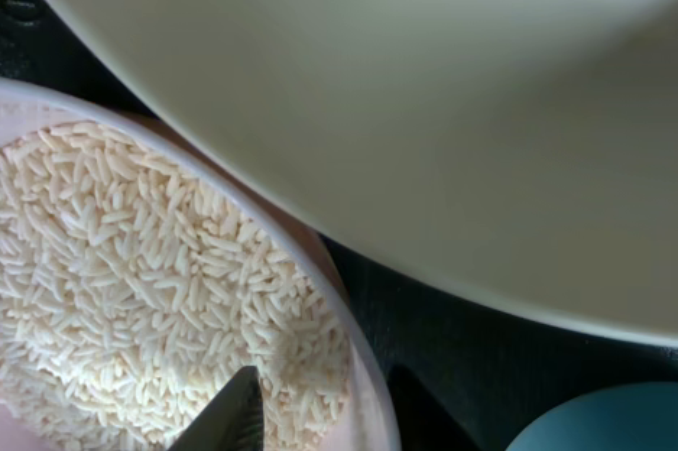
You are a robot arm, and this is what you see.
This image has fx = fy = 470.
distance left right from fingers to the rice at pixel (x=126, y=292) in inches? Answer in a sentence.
Measured left/right from the fingertips, the rice at pixel (x=126, y=292) sits 1.6 inches to the left.
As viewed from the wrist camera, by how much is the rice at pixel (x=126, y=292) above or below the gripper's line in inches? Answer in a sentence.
The TCP, moving up or down in the tool frame to center on the rice at pixel (x=126, y=292), needs to go 0.6 inches up.
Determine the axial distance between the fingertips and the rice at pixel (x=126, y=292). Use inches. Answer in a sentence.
The along-axis distance from the fingertips to the rice at pixel (x=126, y=292) works out to 0.5 inches.
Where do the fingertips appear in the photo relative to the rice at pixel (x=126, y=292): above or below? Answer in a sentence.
In the photo, the fingertips are below the rice at pixel (x=126, y=292).
